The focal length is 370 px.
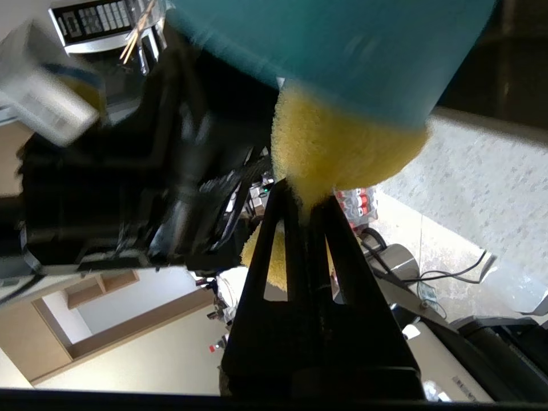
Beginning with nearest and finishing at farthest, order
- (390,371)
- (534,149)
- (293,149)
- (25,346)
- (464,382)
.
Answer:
1. (390,371)
2. (293,149)
3. (534,149)
4. (464,382)
5. (25,346)

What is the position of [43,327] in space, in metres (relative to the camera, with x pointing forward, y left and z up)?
(3.440, 2.218, -1.170)

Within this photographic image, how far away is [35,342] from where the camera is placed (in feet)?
11.272

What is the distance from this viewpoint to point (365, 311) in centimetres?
8.4

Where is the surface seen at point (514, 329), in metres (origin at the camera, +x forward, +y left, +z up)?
(0.613, -0.400, -0.207)

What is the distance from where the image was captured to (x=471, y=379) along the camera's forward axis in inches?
16.19

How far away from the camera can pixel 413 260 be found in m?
1.627

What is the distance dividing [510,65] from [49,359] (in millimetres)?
4303

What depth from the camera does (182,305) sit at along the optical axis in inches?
161.38

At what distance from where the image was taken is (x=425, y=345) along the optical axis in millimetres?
437

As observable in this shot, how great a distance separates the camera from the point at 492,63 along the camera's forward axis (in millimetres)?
372

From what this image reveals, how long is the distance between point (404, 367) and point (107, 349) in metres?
4.206

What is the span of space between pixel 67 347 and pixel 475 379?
166.26 inches

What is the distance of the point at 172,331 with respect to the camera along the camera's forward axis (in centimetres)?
382.3

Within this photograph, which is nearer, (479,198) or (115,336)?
(479,198)

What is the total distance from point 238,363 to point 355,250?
1.75 inches

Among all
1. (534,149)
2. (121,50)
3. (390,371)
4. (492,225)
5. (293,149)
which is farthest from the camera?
(121,50)

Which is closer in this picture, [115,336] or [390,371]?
[390,371]

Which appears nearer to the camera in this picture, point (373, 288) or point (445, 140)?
point (373, 288)

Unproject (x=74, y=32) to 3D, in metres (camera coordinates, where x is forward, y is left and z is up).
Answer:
(1.044, 0.578, 0.499)

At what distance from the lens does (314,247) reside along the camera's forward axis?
0.102 meters

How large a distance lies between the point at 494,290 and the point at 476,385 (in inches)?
33.72

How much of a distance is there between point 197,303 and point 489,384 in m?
3.917
